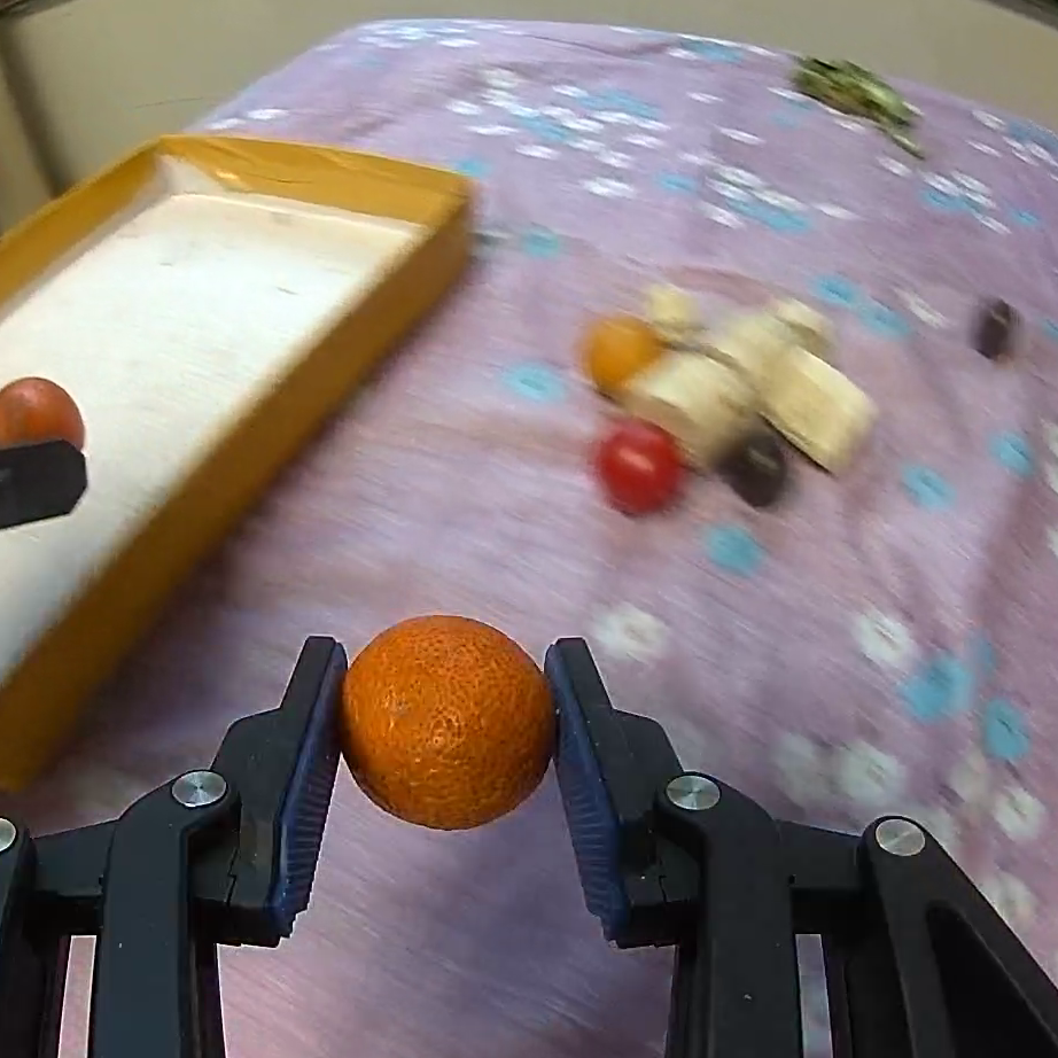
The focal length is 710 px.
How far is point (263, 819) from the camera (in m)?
0.075
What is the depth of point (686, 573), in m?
0.207
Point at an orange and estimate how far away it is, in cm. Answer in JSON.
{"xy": [445, 710], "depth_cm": 10.1}
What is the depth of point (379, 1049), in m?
0.129
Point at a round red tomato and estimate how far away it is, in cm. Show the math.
Position in the image: (637, 461)
Edge pixels: (623, 422), (655, 509)
Size in the image = sqrt((655 - 623)^2 + (509 - 422)^2) = 93 px
Real size: about 2.9 cm
Distance from the camera = focal length * real size / size in the image = 710 * 2.9 / 93 = 22.1 cm
